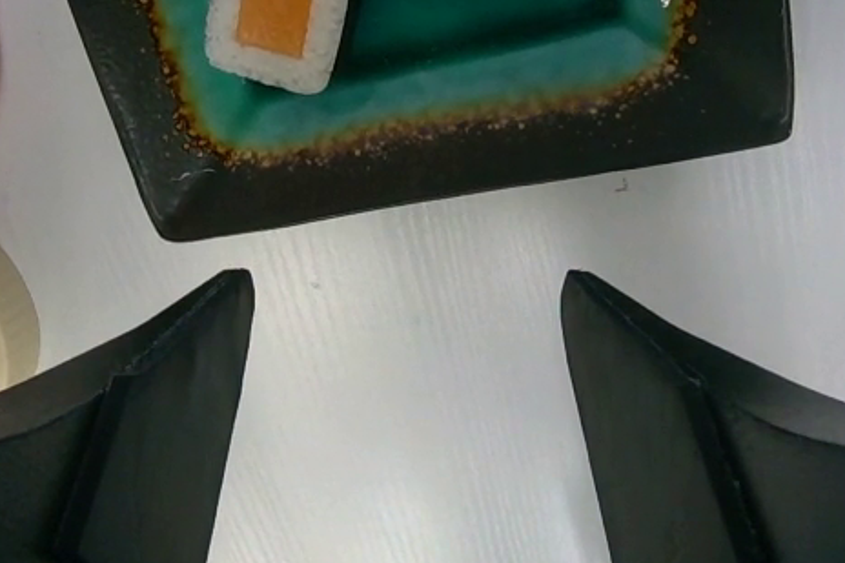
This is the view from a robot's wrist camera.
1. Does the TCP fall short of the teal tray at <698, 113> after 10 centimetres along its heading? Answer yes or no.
No.
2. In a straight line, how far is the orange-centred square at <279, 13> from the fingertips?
~9.8 centimetres.
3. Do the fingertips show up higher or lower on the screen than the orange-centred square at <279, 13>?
Lower.
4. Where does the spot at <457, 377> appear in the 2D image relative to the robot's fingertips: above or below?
Below.
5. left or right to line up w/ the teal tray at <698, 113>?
Right.
